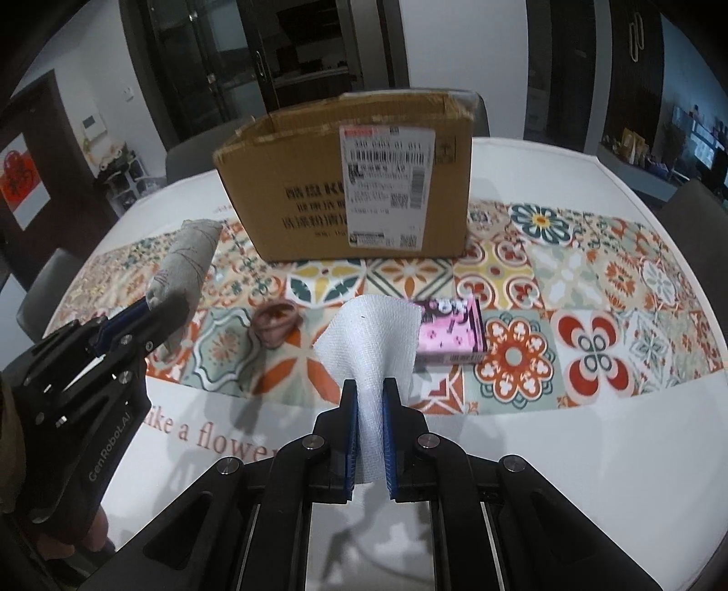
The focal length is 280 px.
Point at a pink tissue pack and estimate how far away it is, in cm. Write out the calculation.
Location: (450, 331)
Edge pixels: (447, 298), (453, 364)
Span in the image = √((453 - 447)² + (364 - 298)²) = 66 px
Real span ≈ 5.2 cm
Depth = focal length · real span / span in the image = 280 · 5.2 / 66 = 22.1 cm
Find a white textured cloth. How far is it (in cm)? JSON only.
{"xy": [368, 336], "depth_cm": 12.0}
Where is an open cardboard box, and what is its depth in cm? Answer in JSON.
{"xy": [346, 182], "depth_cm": 21.9}
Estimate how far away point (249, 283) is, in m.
0.305
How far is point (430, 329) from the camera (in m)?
0.205
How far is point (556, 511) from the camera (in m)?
0.045
